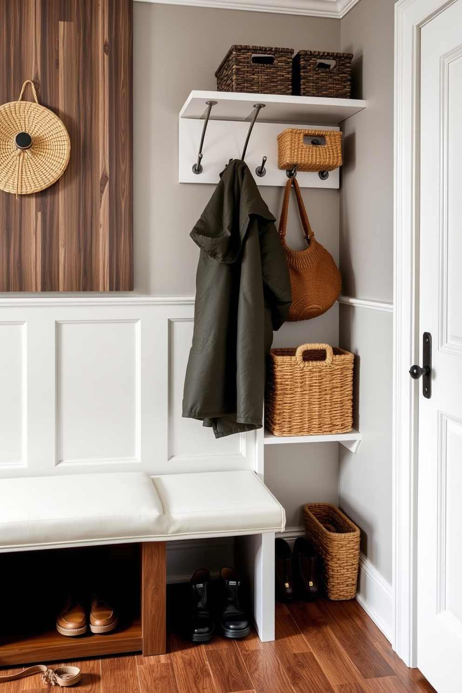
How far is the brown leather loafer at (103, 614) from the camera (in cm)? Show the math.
Opposite edges: (96, 595), (96, 634)
Real size ≈ 12.8 cm
Size in the image = 634 - 595 = 39 px
Focal length ≈ 650 px
Depth = focal length × real size / size in the image = 650 × 12.8 / 39 = 213.3 cm
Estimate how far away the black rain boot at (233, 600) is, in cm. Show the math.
Opposite edges: (222, 568), (240, 638)
Real size ≈ 25.3 cm
Size in the image = √((240 - 222)² + (638 - 568)²) = 72 px
Depth = focal length × real size / size in the image = 650 × 25.3 / 72 = 228.4 cm
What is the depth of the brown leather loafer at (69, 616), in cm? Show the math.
Opposite edges: (69, 595), (69, 636)
Real size ≈ 13.6 cm
Size in the image = 636 - 595 = 41 px
Depth = focal length × real size / size in the image = 650 × 13.6 / 41 = 215.6 cm
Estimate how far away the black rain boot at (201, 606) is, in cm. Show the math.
Opposite edges: (201, 569), (201, 643)
Real size ≈ 25.7 cm
Size in the image = 643 - 569 = 74 px
Depth = focal length × real size / size in the image = 650 × 25.7 / 74 = 225.7 cm
